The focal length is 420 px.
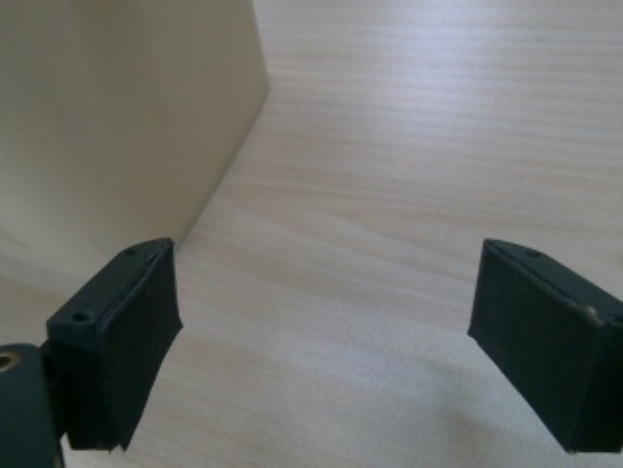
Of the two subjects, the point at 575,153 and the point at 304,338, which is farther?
the point at 575,153

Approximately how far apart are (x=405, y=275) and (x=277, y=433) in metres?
0.07

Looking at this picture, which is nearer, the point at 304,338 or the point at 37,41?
the point at 37,41

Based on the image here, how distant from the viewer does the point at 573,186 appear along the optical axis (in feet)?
0.53

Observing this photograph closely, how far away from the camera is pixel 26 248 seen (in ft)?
0.58

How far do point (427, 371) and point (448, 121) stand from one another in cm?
10.9

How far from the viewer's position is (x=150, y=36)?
5.00 inches

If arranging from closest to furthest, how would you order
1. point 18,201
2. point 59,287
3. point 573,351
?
point 573,351, point 18,201, point 59,287

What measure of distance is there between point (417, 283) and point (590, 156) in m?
0.09

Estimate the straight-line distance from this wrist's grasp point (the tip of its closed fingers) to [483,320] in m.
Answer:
0.04

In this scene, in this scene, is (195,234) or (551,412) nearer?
(551,412)

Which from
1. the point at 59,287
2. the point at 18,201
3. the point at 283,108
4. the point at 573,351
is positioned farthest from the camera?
the point at 283,108

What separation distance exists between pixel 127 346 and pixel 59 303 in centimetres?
11.9

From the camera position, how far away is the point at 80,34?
10.3 cm

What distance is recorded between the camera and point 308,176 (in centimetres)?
18.3

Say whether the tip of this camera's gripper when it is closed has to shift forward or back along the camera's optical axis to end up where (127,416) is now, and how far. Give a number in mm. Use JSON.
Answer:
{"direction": "back", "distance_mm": 42}

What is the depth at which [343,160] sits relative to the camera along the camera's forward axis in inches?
7.29

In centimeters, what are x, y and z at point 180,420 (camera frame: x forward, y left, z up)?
(13.5, 4.3, -6.1)

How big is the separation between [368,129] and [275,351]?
10.7cm

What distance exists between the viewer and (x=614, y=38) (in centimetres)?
20.2

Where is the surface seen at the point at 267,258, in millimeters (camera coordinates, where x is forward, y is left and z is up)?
(164, 17, -9)

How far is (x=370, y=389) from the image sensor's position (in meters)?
0.13

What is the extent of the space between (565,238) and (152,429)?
0.505ft

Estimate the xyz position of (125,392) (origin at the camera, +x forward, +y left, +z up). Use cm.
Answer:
(7.0, 3.2, -2.7)

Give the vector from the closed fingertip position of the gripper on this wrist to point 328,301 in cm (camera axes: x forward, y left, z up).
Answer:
(3.8, -0.4, -1.7)

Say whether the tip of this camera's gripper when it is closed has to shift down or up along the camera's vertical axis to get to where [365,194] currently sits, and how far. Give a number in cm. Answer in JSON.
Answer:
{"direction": "up", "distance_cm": 2.3}

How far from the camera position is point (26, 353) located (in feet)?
0.20
